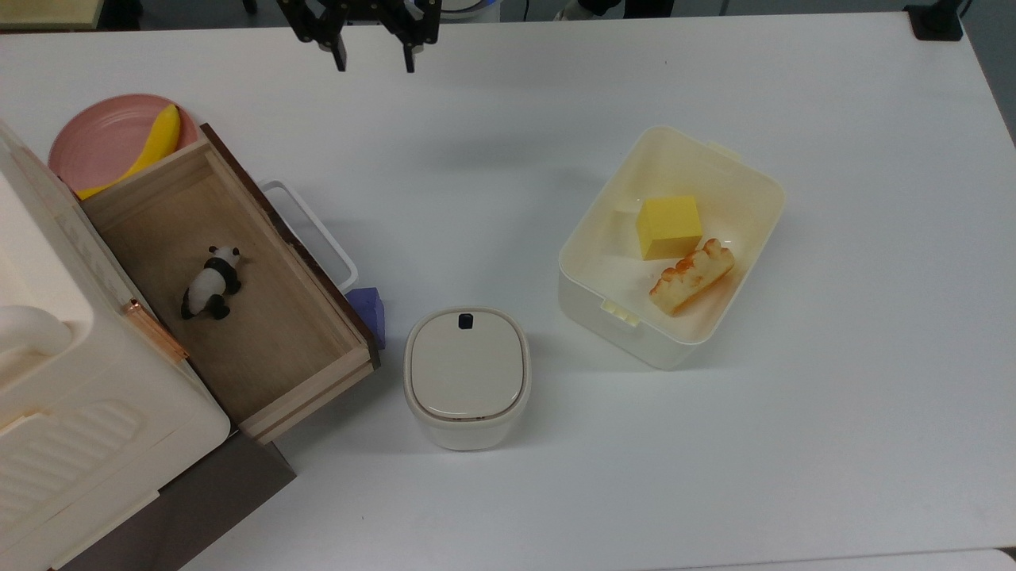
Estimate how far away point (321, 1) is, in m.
0.600
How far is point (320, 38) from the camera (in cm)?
64.4
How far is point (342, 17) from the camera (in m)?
0.608
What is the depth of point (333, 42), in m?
0.647
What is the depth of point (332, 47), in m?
0.656
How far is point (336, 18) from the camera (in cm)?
61.1
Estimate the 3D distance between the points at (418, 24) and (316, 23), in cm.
9.3
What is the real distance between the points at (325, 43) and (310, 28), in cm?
1.8
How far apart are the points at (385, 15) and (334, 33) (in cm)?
5.4
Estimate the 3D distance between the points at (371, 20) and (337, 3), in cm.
3.7
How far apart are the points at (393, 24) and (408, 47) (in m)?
0.040
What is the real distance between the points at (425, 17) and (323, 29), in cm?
9.4
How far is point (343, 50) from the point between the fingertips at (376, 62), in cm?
3.3
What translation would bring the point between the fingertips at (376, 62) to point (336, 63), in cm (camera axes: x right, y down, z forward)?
-3.5, 0.6, -1.5
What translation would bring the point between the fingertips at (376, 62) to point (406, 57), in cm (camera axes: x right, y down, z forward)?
3.3, 0.3, -2.4
